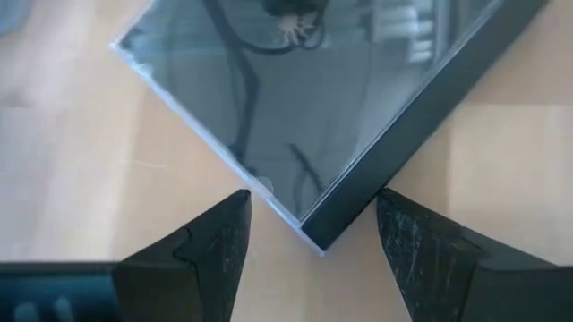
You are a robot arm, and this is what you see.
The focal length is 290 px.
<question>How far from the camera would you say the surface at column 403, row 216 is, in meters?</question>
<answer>About 0.086 m from the camera.</answer>
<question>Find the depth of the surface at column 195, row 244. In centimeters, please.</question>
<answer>Depth: 6.9 cm.</answer>
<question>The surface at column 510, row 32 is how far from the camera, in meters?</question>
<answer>The depth is 0.101 m.</answer>
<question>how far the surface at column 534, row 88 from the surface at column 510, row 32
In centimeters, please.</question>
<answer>2.2 cm</answer>
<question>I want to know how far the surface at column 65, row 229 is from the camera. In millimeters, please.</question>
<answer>It's about 134 mm away.</answer>
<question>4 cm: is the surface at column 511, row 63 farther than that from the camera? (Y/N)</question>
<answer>Y.</answer>
